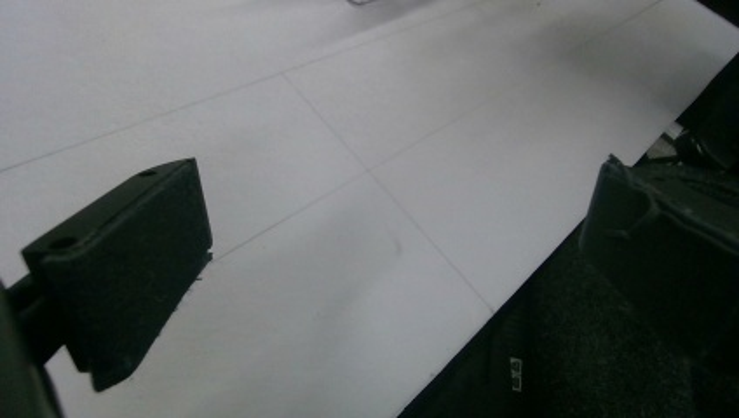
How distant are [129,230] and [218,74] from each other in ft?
0.662

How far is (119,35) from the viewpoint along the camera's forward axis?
0.232 metres

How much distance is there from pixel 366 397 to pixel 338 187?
109 millimetres

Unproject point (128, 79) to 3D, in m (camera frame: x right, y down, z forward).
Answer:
(-0.139, -0.075, 0.217)

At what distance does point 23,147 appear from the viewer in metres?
0.182

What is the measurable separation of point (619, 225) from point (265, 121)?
19.7 cm

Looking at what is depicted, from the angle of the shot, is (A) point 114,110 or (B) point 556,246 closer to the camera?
(A) point 114,110

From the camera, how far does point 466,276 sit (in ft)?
0.684

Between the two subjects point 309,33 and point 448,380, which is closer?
point 448,380

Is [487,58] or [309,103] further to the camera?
[487,58]

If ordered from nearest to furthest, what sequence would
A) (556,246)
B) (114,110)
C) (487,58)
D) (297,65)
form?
(114,110) < (556,246) < (297,65) < (487,58)

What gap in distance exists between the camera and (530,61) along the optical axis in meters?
0.329

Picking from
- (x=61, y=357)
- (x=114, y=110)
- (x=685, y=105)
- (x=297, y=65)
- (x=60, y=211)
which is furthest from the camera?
(x=685, y=105)

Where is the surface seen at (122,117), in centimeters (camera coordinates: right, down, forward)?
(-13.3, -4.9, 20.4)

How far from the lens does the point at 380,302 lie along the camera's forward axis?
7.42 inches

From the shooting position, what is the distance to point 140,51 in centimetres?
23.0

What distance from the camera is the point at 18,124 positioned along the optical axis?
18.7 cm

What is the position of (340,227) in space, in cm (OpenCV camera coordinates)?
(-1.4, 1.0, 20.4)

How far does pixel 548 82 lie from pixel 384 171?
0.622 feet

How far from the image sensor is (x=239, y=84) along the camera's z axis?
23.6 centimetres

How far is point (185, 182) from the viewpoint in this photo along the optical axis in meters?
0.078

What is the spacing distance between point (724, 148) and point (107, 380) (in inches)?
39.71

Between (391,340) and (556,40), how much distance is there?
331 mm
